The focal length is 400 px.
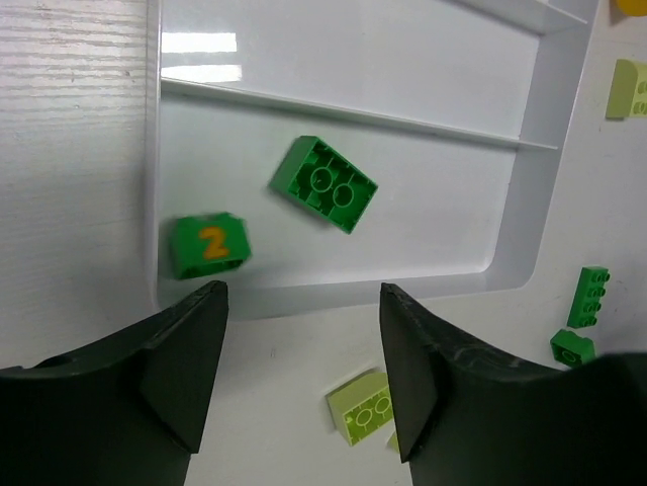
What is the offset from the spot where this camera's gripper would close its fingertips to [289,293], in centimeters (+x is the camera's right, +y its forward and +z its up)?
(-1.0, 9.0, -1.1)

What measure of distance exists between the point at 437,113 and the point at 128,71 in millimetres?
180

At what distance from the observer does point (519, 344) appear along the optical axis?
1.233 feet

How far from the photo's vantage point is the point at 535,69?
0.29 meters

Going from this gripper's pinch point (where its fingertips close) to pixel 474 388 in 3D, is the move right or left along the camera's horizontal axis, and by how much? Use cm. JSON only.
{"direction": "right", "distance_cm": 3.0}

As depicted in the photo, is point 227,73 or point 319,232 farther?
point 319,232

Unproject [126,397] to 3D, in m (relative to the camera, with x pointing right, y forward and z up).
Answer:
(-0.035, 0.073, -0.028)

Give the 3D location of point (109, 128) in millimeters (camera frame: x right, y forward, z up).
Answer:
(-91, 174, 53)

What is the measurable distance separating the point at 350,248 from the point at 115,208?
134mm

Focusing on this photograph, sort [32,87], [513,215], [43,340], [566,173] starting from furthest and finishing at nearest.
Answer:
[566,173], [513,215], [43,340], [32,87]

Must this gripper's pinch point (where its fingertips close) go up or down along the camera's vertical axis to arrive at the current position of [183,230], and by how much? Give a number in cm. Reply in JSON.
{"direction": "up", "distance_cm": 2.4}

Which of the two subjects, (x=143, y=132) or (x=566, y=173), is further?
(x=566, y=173)

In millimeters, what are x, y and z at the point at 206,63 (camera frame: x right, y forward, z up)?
(-51, 184, 86)

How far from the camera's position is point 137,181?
186mm

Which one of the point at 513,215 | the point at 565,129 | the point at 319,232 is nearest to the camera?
the point at 319,232

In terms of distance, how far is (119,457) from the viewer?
72mm

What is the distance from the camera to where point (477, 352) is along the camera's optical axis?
0.269 feet

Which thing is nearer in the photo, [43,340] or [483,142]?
[43,340]

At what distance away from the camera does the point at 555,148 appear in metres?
0.27

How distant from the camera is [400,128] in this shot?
245mm

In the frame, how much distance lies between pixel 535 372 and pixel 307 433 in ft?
0.79

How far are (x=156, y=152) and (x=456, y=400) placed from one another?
15.2 cm

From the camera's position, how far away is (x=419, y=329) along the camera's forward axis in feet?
0.32

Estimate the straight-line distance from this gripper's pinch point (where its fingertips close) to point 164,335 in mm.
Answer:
65

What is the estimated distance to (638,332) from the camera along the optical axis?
19.58 inches

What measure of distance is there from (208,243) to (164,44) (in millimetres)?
90

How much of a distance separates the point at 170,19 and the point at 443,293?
0.766 ft
